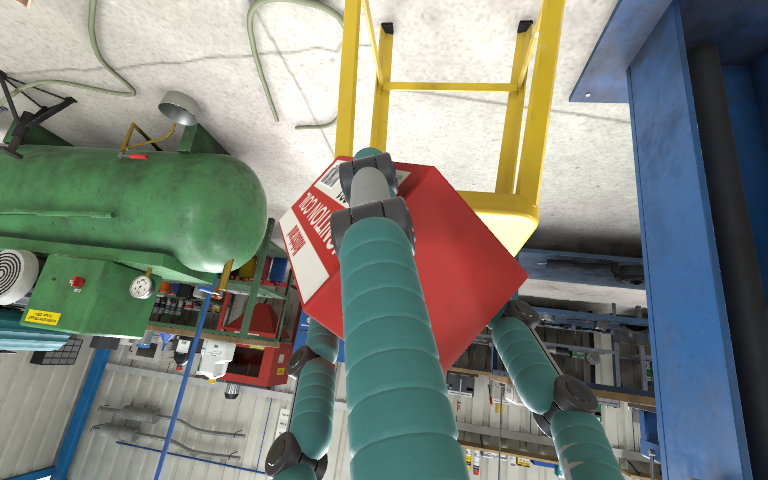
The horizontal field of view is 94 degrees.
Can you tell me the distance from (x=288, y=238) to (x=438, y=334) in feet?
0.354

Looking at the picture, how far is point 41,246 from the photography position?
1452 millimetres

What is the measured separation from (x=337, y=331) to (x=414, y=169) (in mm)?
67

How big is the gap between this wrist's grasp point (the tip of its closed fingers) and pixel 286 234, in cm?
8.0

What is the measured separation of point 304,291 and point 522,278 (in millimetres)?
92

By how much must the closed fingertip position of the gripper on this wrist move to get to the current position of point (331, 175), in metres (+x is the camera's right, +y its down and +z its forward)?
(-0.040, -0.055, 0.066)

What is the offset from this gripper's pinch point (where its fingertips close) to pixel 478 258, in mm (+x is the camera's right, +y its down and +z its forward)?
(33, -4, -31)

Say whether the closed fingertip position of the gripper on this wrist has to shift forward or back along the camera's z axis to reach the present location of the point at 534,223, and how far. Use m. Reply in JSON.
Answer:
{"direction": "forward", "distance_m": 0.258}

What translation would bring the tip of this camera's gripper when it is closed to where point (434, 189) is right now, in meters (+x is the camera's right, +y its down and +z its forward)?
(0.014, -0.030, -0.045)

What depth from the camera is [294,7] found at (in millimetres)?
933

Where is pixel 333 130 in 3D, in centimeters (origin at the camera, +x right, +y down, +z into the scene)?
(-20.3, -44.0, 143.7)

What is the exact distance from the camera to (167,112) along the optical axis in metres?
1.397

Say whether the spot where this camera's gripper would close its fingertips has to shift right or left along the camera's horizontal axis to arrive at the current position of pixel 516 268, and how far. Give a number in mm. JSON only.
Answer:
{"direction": "right", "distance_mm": 51}

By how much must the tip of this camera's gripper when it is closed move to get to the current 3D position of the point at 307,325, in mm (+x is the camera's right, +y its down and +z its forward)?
(-843, 925, 3744)

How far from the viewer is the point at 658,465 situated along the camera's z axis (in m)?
3.697

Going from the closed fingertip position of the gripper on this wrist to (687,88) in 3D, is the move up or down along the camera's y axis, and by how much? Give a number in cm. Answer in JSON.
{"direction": "up", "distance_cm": 30.7}

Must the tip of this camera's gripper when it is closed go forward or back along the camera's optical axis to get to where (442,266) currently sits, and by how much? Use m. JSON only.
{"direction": "back", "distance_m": 0.036}

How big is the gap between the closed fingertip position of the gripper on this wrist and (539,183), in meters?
0.334

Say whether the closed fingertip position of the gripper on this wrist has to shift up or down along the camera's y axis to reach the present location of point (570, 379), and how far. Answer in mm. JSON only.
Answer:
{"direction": "down", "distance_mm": 37}

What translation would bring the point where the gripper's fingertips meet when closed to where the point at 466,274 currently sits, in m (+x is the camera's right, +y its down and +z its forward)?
(0.028, 0.002, -0.031)
